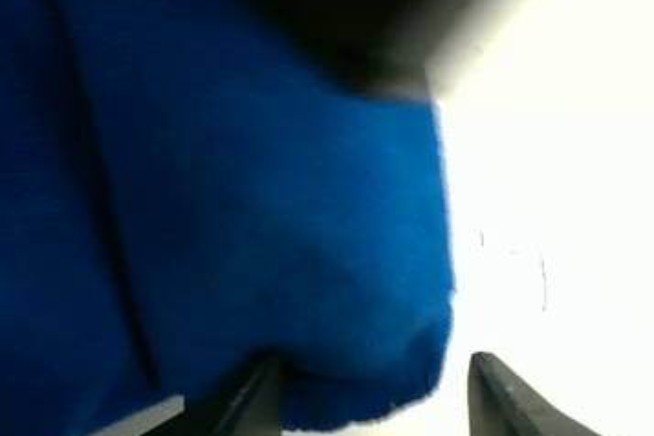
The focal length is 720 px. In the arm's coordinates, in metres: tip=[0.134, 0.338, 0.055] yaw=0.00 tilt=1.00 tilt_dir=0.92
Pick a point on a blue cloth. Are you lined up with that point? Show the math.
Blue cloth: at (70, 185)
Where the gripper would land, going straight down: (374, 371)
Error right in the image ≈ -0.046 m
Error up in the image ≈ 0.038 m
Image right, in the arm's axes = (cos(yaw), sin(yaw)) = (cos(0.00), sin(0.00)) = (1.000, 0.000)
Image up, in the arm's axes = (-sin(yaw), cos(yaw)) = (0.000, 1.000)
Move = error right × image right + error up × image up = -0.046 × (1.000, 0.000) + 0.038 × (0.000, 1.000) = (-0.046, 0.038) m
New position = tip + move = (0.134, 0.338) + (-0.046, 0.038) = (0.088, 0.376) m
Length of the move = √((-0.046)² + 0.038²) = 0.060 m
Lined up (within 0.02 m)? 0.060 ≥ 0.02, so no
